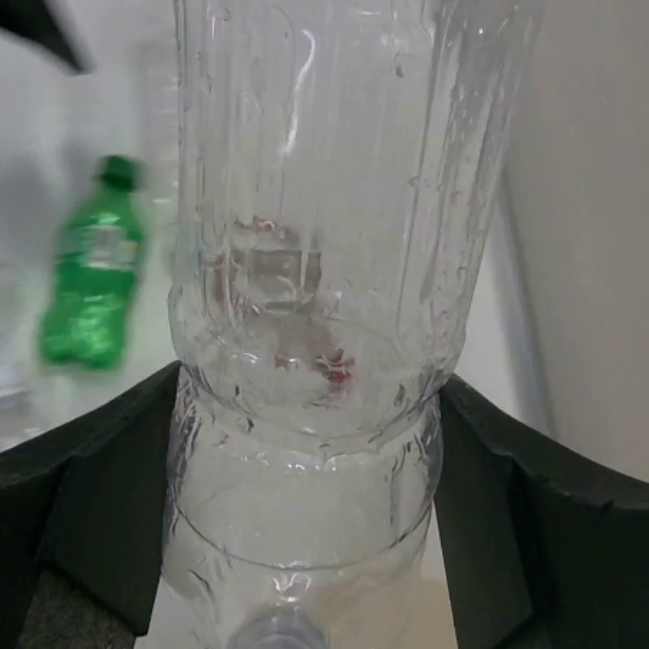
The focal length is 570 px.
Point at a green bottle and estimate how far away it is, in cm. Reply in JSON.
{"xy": [104, 239], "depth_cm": 40.5}
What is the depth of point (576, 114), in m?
0.530
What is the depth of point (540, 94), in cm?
56.5
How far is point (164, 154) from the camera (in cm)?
49.6
